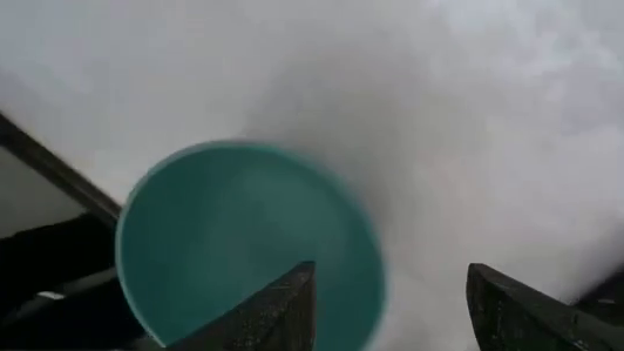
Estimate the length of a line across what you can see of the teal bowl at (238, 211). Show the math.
Real span ≈ 14.9 cm
Opposite edges: (119, 221), (384, 287)
Apparent span = √((384 − 119)² + (287 − 221)²) = 273 px
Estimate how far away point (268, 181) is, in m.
0.243
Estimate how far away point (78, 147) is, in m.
0.272
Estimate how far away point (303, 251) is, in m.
0.259
